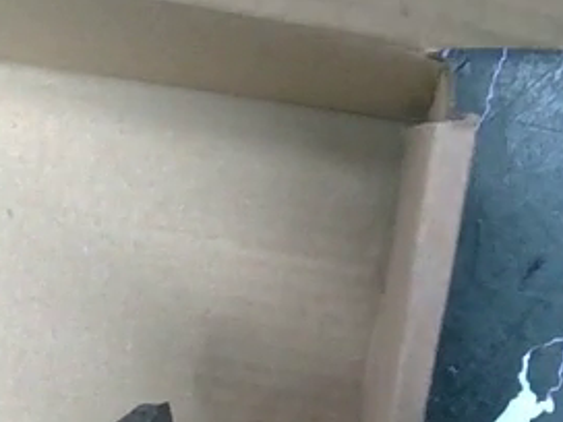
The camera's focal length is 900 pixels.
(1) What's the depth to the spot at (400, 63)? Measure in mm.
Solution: ~156 mm
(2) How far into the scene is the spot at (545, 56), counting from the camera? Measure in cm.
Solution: ~15.6 cm
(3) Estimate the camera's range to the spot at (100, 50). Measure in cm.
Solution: ~16.3 cm
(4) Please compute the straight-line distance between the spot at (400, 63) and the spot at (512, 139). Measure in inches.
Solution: ~1.0 in
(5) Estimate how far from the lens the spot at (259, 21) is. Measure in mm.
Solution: ~156 mm
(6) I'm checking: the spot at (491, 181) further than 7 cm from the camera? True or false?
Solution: true
